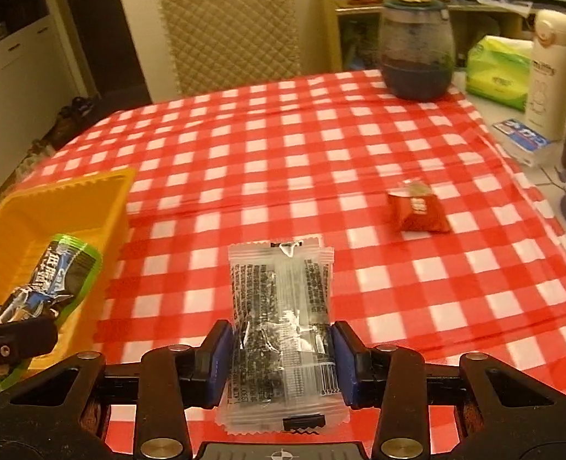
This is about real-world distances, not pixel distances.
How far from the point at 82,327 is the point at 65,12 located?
10.863 ft

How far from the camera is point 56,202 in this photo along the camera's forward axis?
1.558 ft

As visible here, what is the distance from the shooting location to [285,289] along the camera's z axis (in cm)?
15.1

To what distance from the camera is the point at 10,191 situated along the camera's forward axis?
209.9 centimetres

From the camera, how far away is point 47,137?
100.38 inches

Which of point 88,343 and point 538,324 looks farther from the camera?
point 88,343

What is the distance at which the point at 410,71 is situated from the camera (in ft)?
1.941

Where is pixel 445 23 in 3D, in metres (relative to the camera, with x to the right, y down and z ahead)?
(0.254, -0.323, 0.547)

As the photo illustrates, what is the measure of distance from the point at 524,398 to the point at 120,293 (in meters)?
0.404

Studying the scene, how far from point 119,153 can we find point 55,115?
260.9 centimetres

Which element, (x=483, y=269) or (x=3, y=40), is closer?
(x=483, y=269)

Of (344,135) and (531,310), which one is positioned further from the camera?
(344,135)

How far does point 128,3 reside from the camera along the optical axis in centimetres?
132.8

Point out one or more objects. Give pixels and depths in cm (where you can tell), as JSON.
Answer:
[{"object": "dark glass jar", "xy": [417, 50]}, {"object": "small red packet", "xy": [417, 212], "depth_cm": 39.6}, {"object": "tissue pack", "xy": [499, 72], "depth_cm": 58.0}, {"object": "white bottle", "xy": [551, 72], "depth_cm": 43.9}]

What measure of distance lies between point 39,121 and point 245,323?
3.023 metres

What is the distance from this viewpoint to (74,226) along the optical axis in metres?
0.492

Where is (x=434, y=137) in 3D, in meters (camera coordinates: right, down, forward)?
(0.212, -0.129, 0.536)

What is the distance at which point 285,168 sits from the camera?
532 millimetres
